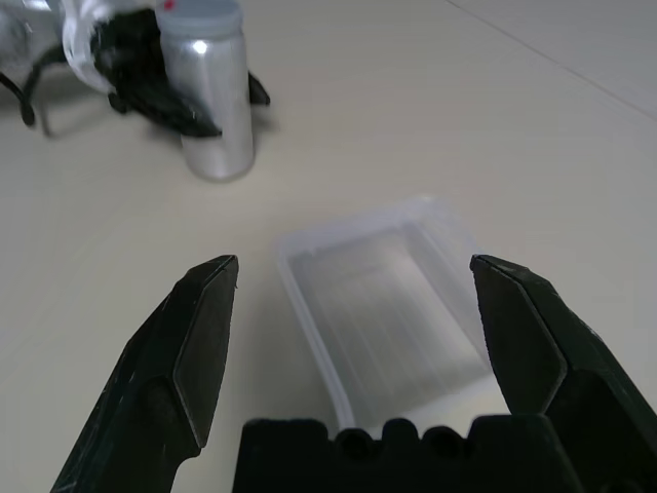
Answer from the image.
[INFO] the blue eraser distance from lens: Can't see any blue eraser
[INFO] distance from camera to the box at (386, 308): 9.4 inches
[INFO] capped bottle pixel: (210, 87)
